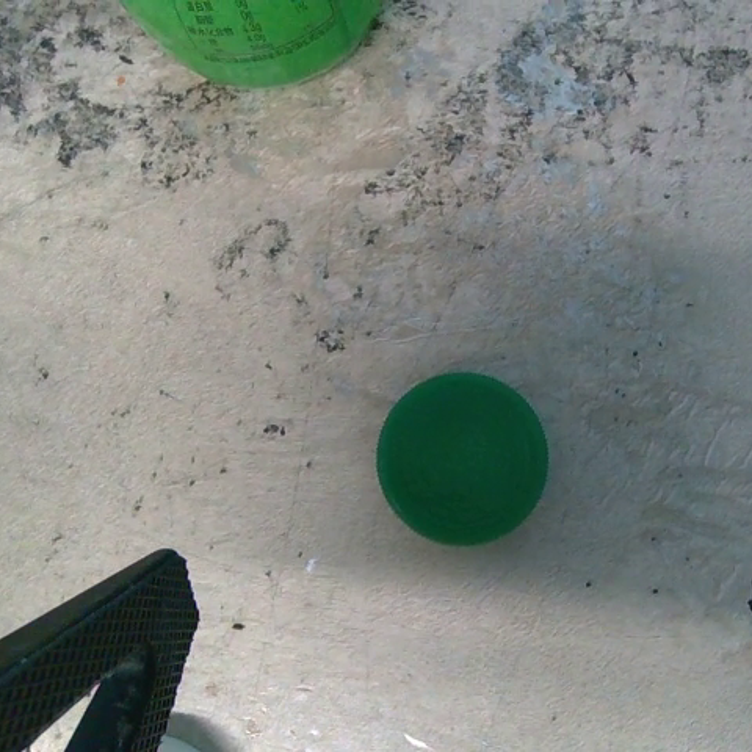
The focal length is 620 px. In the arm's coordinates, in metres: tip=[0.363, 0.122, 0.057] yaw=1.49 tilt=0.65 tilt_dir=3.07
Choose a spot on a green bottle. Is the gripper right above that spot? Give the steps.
Green bottle: pixel (238, 43)
Where the gripper would land: (475, 548)
Gap right in the picture ≈ -0.054 m
Gap up in the picture ≈ 0.116 m
Picture right, in the arm's axes = (cos(yaw), sin(yaw)) = (cos(1.49), sin(1.49)) = (0.081, 0.997)
Picture up, in the arm's axes = (-sin(yaw), cos(yaw)) = (-0.997, 0.081)
Move = gap right · picture right + gap up · picture up = -0.054 · (0.081, 0.997) + 0.116 · (-0.997, 0.081) = (-0.120, -0.044) m
Target = tip + move = (0.363, 0.122) + (-0.120, -0.044) = (0.243, 0.078) m
Length of the move = √((-0.120)² + (-0.044)²) = 0.128 m
Lined up (within 0.02 m)? 0.128 ≥ 0.02, so no
